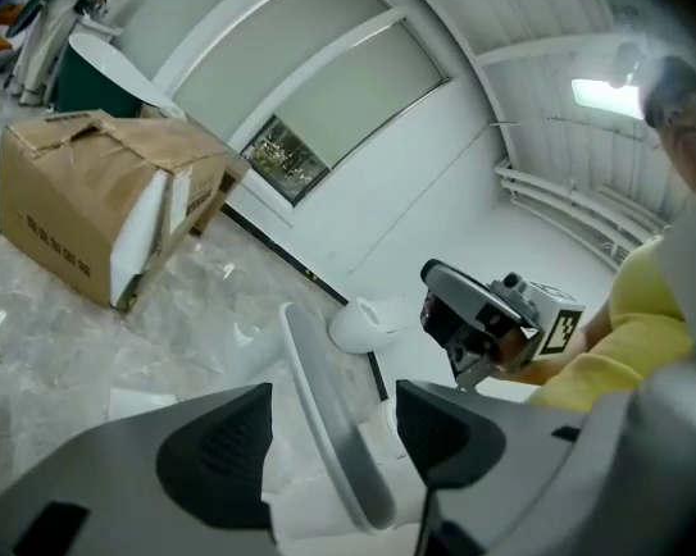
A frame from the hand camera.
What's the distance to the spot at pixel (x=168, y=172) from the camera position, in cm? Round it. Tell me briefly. The distance from the camera to the spot at pixel (x=168, y=172) is 31 centimetres.
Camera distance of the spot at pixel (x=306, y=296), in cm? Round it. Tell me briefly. The z-distance from the camera to the spot at pixel (x=306, y=296) is 188 centimetres.
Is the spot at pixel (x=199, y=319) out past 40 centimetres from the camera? yes
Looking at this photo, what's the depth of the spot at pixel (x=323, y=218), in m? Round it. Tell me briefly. The z-distance from the camera to the spot at pixel (x=323, y=218) is 1.85 metres.
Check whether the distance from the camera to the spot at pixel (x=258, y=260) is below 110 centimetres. no
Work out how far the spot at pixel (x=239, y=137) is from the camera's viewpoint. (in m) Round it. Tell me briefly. Measured from the camera, the spot at pixel (x=239, y=137) is 1.26 metres away.
